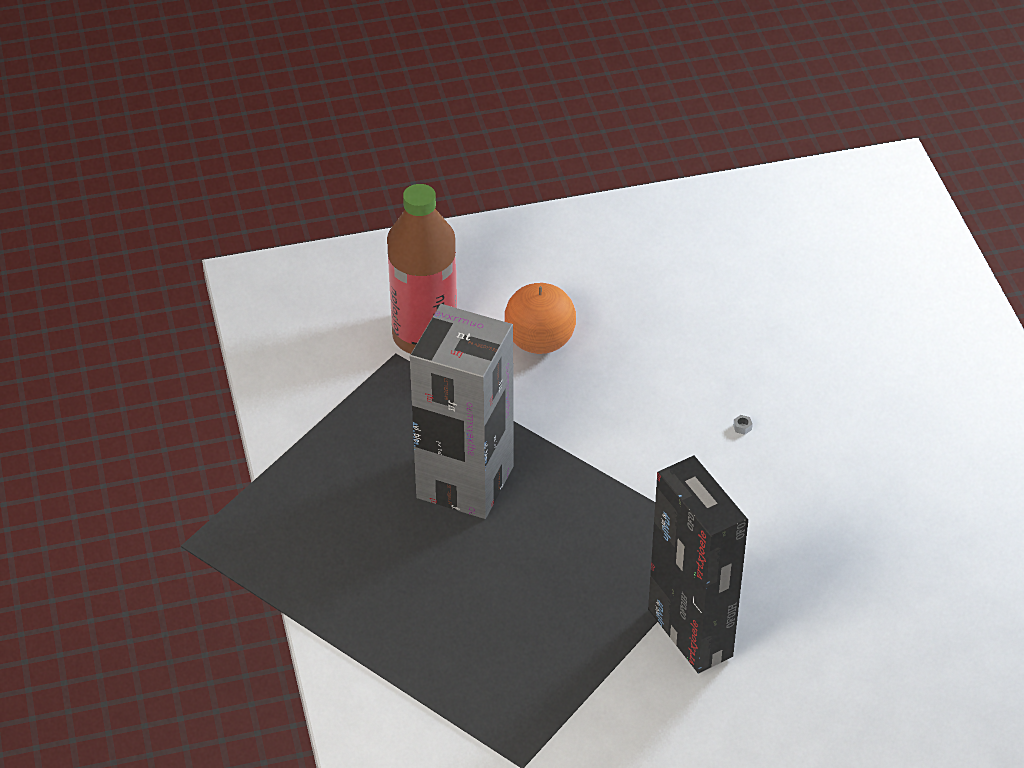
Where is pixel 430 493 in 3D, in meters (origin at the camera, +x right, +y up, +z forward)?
(-0.075, -0.100, 2.171)

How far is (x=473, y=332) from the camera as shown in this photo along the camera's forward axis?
2.06 meters

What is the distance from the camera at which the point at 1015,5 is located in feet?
12.72

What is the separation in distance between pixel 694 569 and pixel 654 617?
0.14m

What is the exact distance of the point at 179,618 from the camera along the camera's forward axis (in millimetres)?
3025

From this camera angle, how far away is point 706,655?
203.5cm

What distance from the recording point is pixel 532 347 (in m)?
2.28

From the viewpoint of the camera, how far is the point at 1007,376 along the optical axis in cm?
229.1

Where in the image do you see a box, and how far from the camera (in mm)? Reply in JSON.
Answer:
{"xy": [696, 563], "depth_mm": 1959}

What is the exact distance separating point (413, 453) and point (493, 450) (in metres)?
0.12

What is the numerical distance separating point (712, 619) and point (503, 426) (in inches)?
10.82

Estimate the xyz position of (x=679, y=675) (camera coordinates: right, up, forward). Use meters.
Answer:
(0.145, -0.252, 2.051)

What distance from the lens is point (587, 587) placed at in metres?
2.11

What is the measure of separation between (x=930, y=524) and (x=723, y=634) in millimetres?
260

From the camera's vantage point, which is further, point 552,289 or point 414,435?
point 552,289

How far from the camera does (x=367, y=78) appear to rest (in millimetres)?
3752

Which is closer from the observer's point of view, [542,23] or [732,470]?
[732,470]

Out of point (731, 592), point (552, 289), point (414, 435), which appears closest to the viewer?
point (731, 592)
